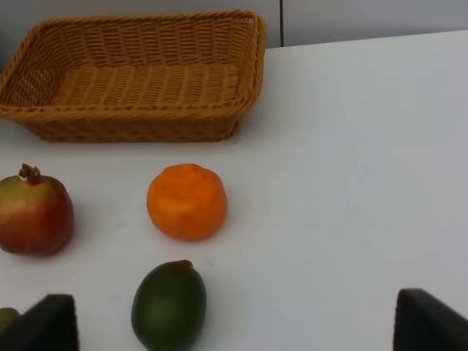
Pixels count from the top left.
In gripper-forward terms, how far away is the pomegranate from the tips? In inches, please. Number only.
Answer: 11.4
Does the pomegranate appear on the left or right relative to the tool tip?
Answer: left
